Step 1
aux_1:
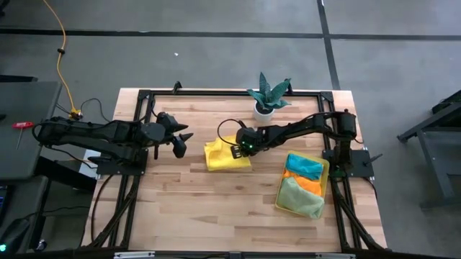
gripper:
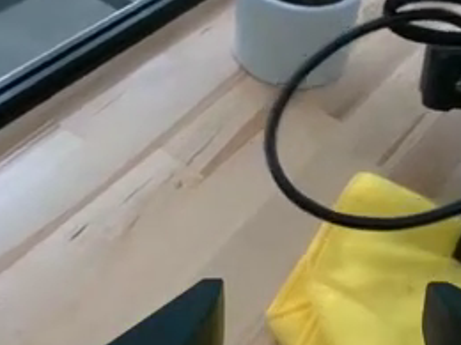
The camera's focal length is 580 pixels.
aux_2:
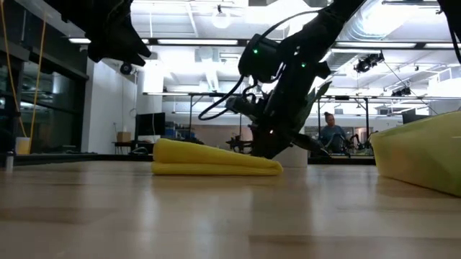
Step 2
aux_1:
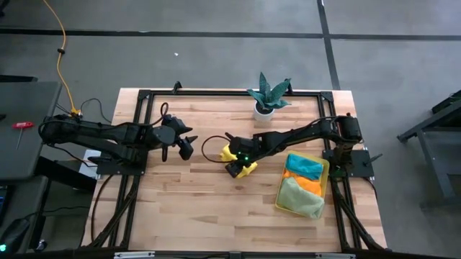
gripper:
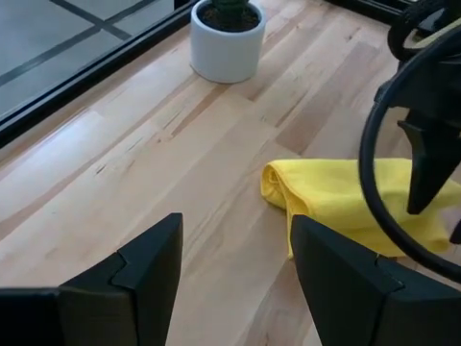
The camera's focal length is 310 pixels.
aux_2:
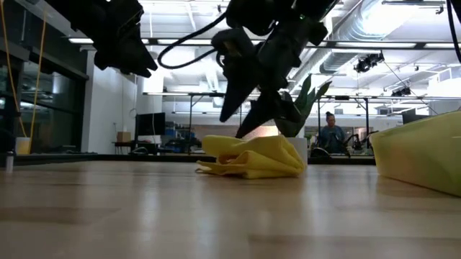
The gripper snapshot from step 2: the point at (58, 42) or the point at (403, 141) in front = the point at (403, 141)
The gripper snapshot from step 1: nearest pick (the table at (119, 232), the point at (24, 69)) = the table at (119, 232)
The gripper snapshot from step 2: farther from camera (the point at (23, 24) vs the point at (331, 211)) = the point at (23, 24)
